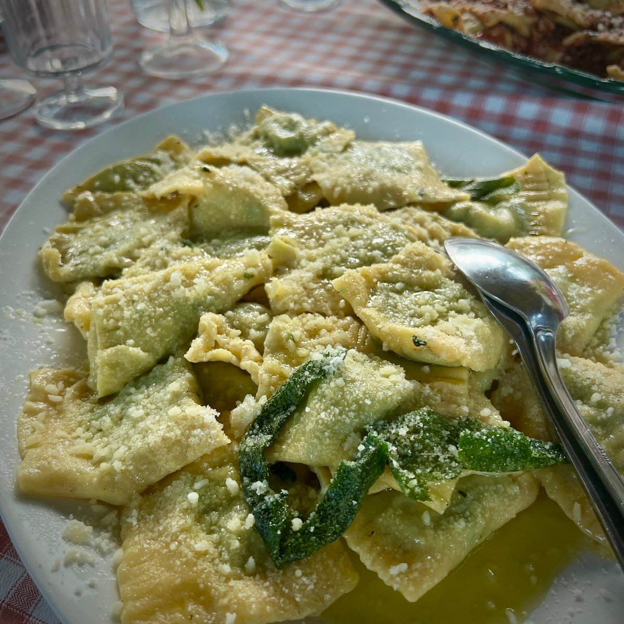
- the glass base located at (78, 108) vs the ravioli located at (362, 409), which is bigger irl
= ravioli
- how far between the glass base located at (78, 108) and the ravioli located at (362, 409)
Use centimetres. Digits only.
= 38.8
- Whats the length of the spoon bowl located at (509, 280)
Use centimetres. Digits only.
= 6.7
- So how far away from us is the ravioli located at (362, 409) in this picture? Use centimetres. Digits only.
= 42.2
